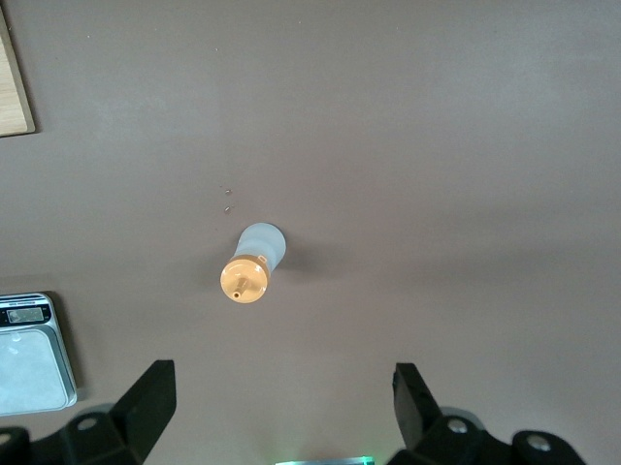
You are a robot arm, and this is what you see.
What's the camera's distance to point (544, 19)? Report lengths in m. Roughly 0.494 metres.
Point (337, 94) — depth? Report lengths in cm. Around 52.0 centimetres.
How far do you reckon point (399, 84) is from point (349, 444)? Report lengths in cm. Roughly 59.7 centimetres in a straight line.
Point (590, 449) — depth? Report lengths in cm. Looks like 65.1 centimetres.
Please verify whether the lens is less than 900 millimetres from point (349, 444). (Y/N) Y
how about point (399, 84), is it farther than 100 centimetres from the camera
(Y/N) N
